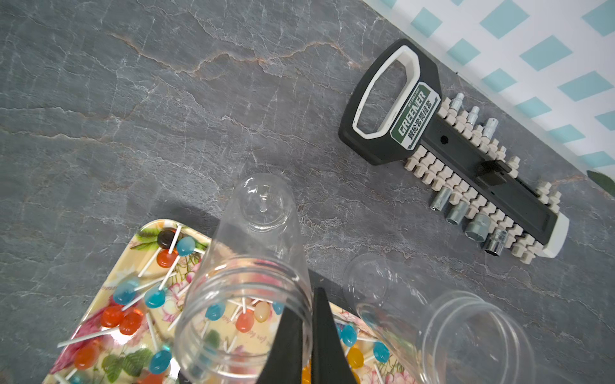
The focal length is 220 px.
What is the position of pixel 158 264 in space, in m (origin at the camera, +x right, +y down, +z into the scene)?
(-0.117, 0.059, 0.174)

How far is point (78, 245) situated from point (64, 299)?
0.04 meters

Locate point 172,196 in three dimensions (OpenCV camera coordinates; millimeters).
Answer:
(-115, 9, 191)

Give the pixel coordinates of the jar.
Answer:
(252, 266)

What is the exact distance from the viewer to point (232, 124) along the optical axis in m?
0.21

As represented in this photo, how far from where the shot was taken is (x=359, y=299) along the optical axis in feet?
0.69

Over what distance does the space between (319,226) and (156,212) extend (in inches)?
5.75

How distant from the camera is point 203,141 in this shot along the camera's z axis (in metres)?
0.20

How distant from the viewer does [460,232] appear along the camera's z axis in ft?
0.79

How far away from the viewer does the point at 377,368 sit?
0.20 meters

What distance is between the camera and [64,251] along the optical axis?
0.568ft

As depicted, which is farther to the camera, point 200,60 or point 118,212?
point 200,60

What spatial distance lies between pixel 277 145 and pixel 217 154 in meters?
0.06

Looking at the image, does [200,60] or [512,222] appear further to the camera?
[512,222]

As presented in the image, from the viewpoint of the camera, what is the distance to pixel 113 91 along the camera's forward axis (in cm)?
19.2

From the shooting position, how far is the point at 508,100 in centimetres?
29.9

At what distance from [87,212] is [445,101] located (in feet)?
1.19

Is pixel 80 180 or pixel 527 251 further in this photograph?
pixel 527 251
